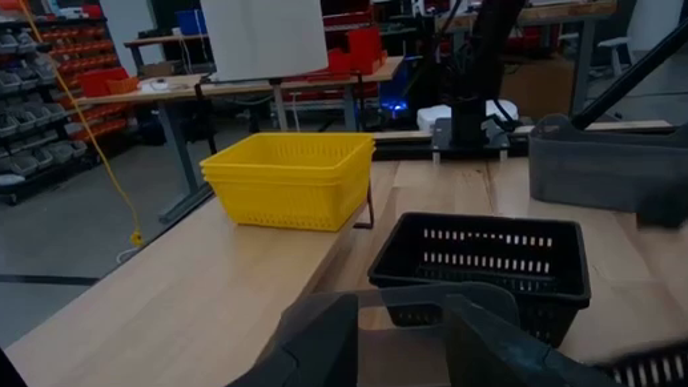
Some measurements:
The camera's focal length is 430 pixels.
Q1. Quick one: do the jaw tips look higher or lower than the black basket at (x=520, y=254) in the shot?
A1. lower

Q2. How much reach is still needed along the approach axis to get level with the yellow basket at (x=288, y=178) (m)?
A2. 0.308 metres

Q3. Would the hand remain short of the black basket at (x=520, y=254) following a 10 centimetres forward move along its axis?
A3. yes

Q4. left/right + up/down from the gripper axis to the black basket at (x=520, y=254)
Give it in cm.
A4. right 12.8 centimetres, down 8.9 centimetres

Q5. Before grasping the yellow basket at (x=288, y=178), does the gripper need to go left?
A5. yes

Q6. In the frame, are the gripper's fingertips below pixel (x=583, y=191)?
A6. yes

